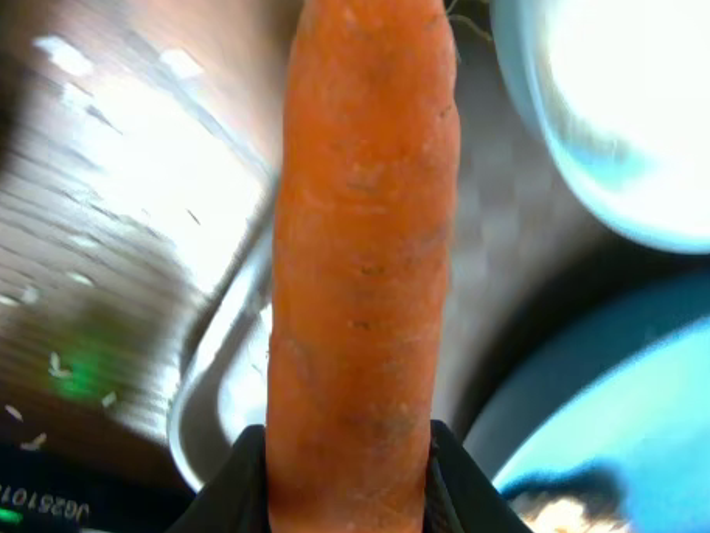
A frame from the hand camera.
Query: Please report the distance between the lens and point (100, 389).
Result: 0.176 m
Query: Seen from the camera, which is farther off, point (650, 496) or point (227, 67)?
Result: Point (650, 496)
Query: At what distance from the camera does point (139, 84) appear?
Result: 0.136 m
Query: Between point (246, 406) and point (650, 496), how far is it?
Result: 0.196 m
